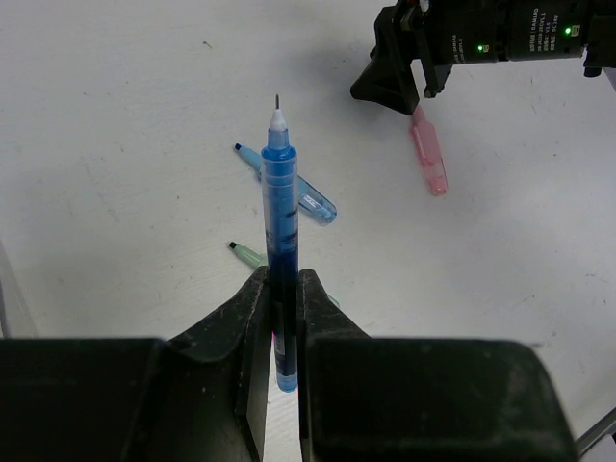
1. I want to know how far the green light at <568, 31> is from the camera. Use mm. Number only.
263
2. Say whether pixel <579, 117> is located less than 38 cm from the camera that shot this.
No
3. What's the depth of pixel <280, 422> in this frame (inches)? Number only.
12.6
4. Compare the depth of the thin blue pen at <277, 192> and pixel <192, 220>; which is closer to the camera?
thin blue pen at <277, 192>
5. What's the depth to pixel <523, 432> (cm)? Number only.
3.0
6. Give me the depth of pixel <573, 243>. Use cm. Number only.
47.3
